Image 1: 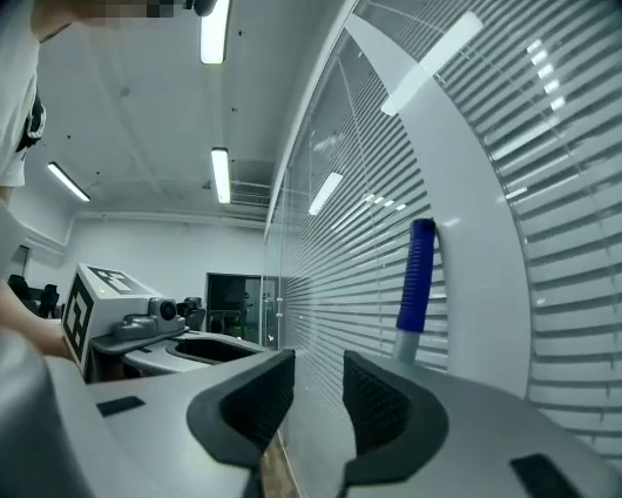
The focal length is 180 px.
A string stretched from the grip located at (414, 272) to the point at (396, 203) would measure 16 cm.
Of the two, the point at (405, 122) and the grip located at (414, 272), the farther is the point at (405, 122).
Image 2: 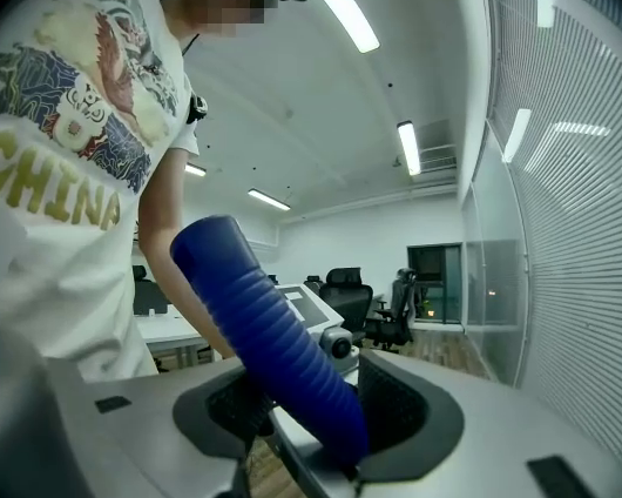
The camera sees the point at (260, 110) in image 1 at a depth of 222 cm.
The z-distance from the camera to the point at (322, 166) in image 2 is 370 cm.
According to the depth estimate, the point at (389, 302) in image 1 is 28 cm from the camera.
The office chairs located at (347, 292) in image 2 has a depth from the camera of 151 cm.
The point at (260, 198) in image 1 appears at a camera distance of 373 cm.
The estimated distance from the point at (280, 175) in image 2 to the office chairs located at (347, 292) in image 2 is 359 cm.
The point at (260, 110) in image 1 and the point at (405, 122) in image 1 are 277 cm apart.
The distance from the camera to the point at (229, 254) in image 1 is 382 cm.
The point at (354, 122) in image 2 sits 268 cm from the camera.
